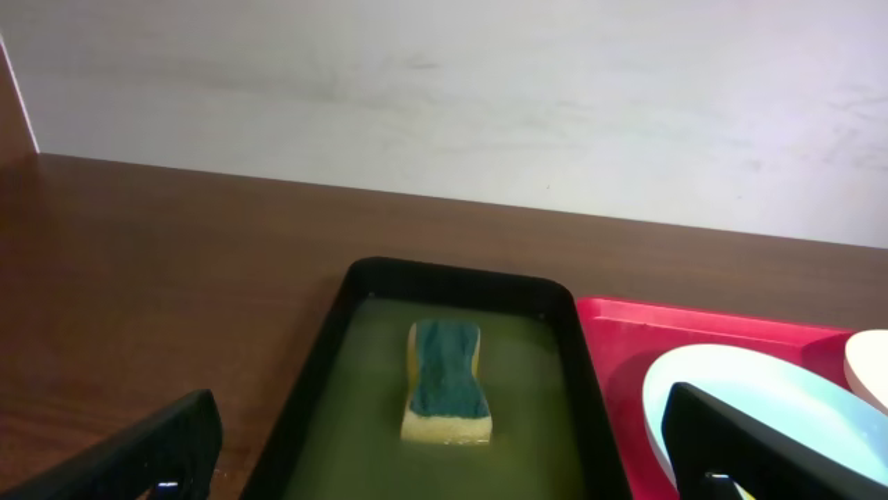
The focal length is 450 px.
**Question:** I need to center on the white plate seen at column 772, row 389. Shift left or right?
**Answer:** right

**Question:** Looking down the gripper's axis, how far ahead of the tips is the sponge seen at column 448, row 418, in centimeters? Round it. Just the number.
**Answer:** 13

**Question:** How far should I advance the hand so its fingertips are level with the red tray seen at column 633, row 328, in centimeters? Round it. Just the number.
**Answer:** 27

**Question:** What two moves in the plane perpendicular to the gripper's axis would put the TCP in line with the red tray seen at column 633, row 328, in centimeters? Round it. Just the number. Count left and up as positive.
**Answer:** (-17, -17)

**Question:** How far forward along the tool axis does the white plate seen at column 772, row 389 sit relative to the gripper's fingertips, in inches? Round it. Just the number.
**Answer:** 8

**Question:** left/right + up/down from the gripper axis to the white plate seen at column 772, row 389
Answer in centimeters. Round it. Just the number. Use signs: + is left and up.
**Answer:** (-26, -18)

